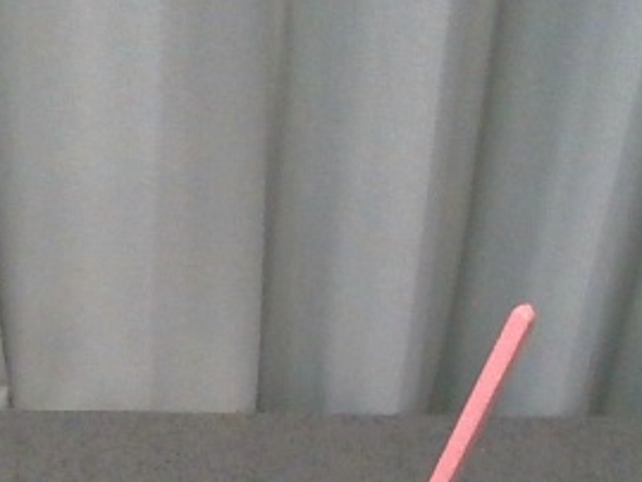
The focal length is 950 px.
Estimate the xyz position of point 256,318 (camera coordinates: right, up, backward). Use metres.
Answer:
(-0.044, -0.052, -0.644)

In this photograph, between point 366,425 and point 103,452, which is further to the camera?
point 366,425

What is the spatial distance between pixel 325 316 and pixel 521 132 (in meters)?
0.17

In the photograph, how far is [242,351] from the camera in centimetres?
64.4

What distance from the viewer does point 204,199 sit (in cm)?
58.6

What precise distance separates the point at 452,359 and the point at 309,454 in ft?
0.52

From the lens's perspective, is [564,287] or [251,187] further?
[564,287]

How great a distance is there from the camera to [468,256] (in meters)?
0.69

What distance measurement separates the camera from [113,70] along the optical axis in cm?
55.5

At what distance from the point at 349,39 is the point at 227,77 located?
79 millimetres

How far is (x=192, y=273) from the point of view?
0.60 m

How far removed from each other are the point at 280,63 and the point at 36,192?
171mm

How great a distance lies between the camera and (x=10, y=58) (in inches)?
22.22

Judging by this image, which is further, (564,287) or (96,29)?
(564,287)

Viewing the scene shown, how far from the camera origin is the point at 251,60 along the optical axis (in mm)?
572

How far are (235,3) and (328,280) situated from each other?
19.8 centimetres

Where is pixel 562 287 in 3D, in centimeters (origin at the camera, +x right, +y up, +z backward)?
(15.7, -3.3, -66.5)

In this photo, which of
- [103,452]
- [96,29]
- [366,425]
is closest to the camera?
[96,29]

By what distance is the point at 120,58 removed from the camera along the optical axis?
0.55 m

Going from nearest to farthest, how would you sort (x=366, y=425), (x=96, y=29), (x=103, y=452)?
(x=96, y=29) → (x=103, y=452) → (x=366, y=425)

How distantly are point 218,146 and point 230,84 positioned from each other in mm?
36

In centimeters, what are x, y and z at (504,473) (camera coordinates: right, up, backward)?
(11.5, -14.7, -60.9)

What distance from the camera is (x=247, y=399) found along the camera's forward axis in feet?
2.17
